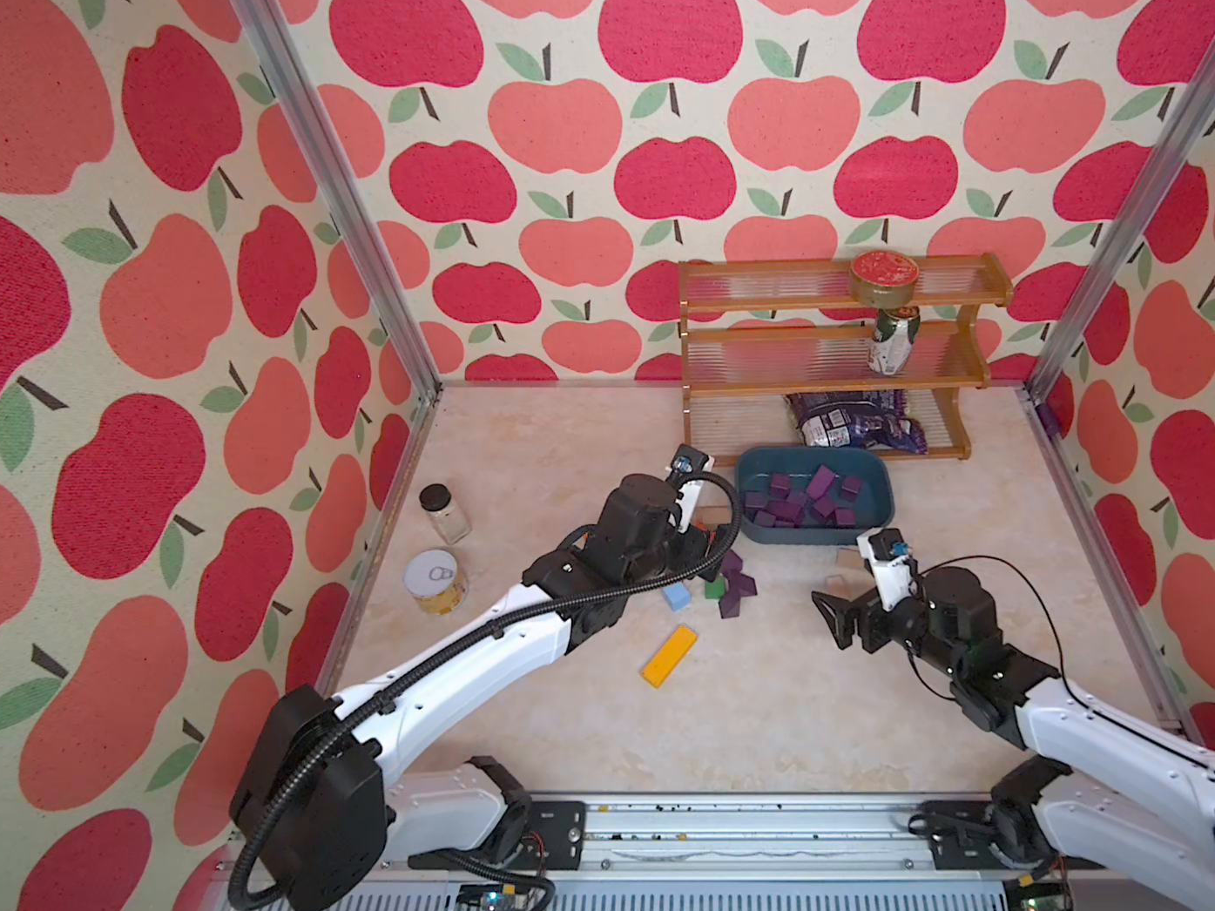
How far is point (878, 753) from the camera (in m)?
0.818
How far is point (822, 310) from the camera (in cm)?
115.8
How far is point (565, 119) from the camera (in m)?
0.901
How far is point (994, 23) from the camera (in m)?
0.818
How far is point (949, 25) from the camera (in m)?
0.821
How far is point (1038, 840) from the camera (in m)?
0.648
